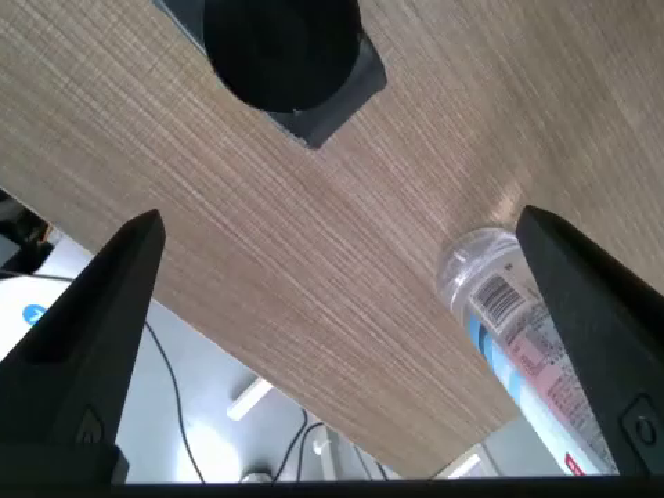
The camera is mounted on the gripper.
does the camera sit more than 0.51 meters from the point at (657, 29)
Write 1 for yes and 0 for no.
0
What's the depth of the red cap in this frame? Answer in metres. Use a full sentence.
I don't see the red cap anywhere in the frame.
Need to know if the barcode label is further from the camera than the point at (240, 390). Write 1 for yes and 0 for no.
0
